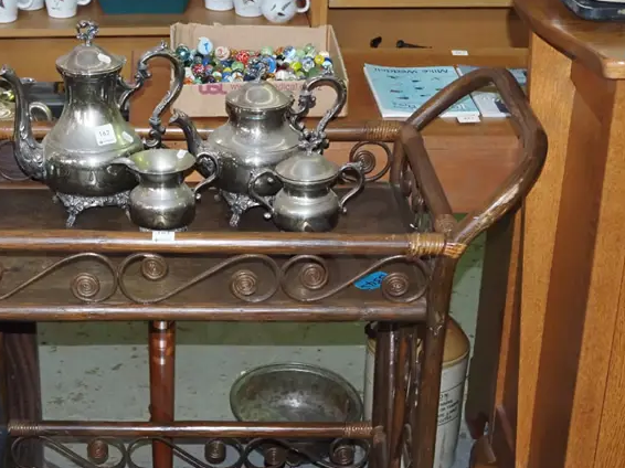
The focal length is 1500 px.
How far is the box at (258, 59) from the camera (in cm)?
266.1
